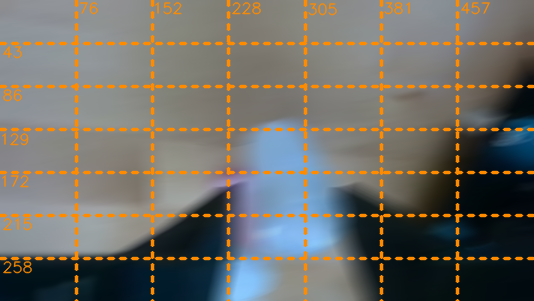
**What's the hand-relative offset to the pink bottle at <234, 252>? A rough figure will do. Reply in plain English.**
2 centimetres to the left, 1 centimetre down and 2 centimetres back in the hand's frame.

